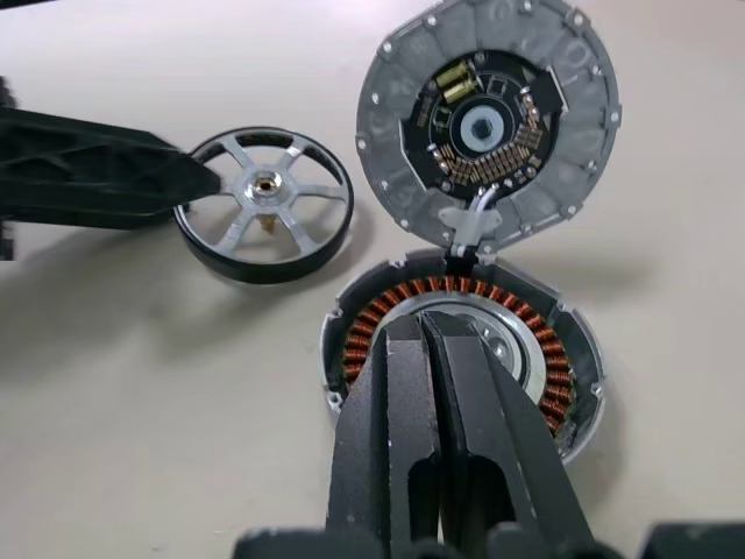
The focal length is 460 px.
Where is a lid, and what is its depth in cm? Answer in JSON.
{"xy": [490, 110], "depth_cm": 15.7}
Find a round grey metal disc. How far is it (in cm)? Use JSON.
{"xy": [550, 34], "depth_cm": 14.3}
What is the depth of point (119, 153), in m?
0.160
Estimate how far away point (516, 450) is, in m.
0.063
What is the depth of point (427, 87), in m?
0.154
